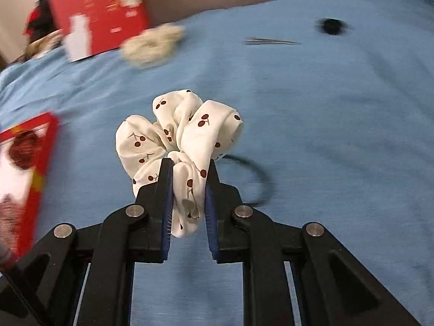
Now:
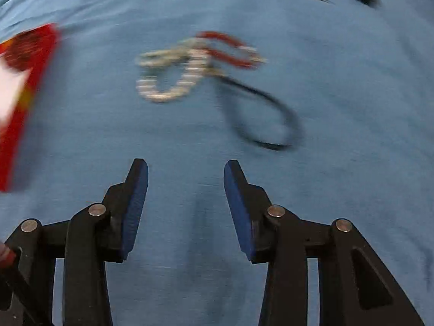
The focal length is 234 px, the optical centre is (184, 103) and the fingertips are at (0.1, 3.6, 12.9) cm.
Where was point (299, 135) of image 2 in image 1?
[272, 189]
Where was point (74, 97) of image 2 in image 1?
[79, 178]
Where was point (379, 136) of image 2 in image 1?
[356, 170]
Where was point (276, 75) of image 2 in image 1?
[248, 137]
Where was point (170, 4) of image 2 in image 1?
[152, 80]
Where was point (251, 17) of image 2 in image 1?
[222, 81]
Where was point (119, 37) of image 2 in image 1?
[111, 119]
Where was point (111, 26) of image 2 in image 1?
[103, 109]
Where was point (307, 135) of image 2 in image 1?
[280, 188]
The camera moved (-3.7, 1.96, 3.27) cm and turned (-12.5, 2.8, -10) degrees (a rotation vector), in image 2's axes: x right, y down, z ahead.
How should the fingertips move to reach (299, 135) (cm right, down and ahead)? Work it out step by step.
In image 1: (272, 189)
Lens distortion: noticeable, but triangulation still works here
Corrected for the turn = (272, 189) rotated by (12.5, -2.8, 10) degrees = (244, 146)
Parallax in x = 244 - 299 = -55 px
Pixels from centre = 244 - 184 = 60 px
Depth = (focal length × move right - pixels from centre × move ahead) / parallax = (234 × (-3.7) - 60 × 3.27) / (-55) = (-865.8 - 196.2) / (-55) = -1062 / (-55) = 19.3 cm
Right of the camera ≈ 10.3 cm
Down from the camera ≈ 2.8 cm
From the fingertips = (right, down, depth) - fingertips = (10.3, 2.8, 19.3) - (0.1, 3.6, 12.9) = (10.2, -0.8, 6.4) cm
Between the fingers? no
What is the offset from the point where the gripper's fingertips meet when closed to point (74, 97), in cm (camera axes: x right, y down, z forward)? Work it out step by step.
In image 1: (79, 178)
Lens distortion: too large to triangulate
Depth by eye ≈ 25.7 cm
Right of the camera ≈ -13.1 cm
Down from the camera ≈ -0.8 cm
From the fingertips = (right, down, depth) - fingertips = (-13.1, -0.8, 25.7) - (0.1, 3.6, 12.9) = (-13.2, -4.4, 12.8) cm
Between the fingers? no
